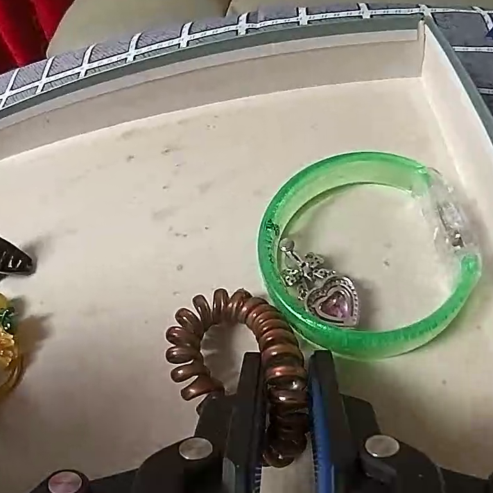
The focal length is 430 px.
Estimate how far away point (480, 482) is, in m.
0.069
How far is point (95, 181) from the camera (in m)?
0.189
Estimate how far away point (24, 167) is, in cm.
20.8
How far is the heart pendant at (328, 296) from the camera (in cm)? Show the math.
Physical span ≈ 1.6 cm
Opposite edges: (310, 290), (358, 307)
Span in the image = √((358 - 310)² + (307 - 290)²) = 51 px
Depth = focal length · physical span / span in the image = 430 · 1.6 / 51 = 13.5 cm
